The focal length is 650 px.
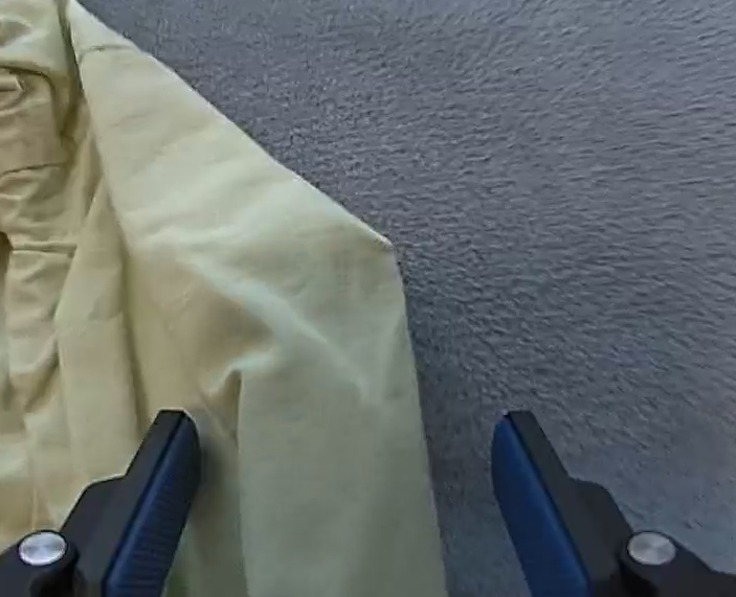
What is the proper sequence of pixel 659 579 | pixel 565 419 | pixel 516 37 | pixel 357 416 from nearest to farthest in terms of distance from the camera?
pixel 659 579
pixel 357 416
pixel 565 419
pixel 516 37

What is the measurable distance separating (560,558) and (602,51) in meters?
0.123

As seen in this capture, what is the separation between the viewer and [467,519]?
0.409 ft

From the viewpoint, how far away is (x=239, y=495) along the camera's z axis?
97 mm

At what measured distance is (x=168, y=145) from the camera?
12.9 centimetres

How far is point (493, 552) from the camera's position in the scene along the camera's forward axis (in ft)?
0.399

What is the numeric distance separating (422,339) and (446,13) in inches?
3.38

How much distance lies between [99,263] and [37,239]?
0.063ft

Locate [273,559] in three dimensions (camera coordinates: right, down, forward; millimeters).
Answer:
(-14, 41, 94)

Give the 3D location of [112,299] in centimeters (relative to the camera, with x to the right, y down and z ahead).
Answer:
(-5.2, 0.1, 12.3)

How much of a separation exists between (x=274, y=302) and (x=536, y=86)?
3.41 inches

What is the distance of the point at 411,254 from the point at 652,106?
0.071 m

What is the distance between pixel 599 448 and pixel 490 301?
1.54 inches

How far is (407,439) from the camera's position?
0.340 ft

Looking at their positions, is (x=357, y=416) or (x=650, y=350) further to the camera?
(x=650, y=350)

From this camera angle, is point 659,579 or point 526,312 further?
point 526,312

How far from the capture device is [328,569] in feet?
0.309

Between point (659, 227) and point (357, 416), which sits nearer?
point (357, 416)

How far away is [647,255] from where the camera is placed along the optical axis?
0.133 m

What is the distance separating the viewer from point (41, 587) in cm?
6.7

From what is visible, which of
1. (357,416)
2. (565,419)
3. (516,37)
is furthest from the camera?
(516,37)

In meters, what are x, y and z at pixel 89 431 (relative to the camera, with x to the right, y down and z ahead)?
(-0.054, 0.027, 0.114)

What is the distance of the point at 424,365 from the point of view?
0.438 ft
